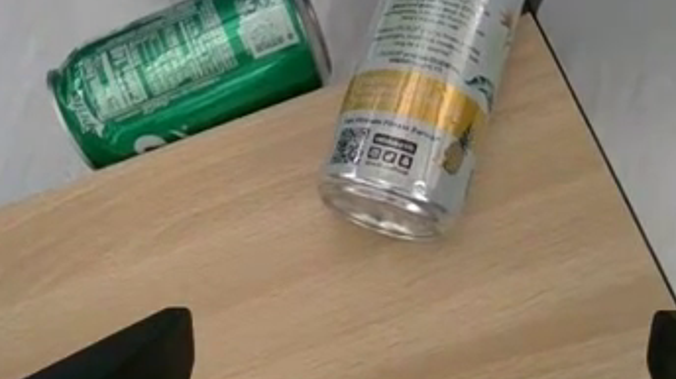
So the gripper opens to 9.4 cm. Is the green can at (189, 63) narrow enough for it? (yes/no)
Answer: Yes
Horizontal direction for moving the green can at (189, 63) to the slim white can at (427, 57)? (left/right)
Answer: right
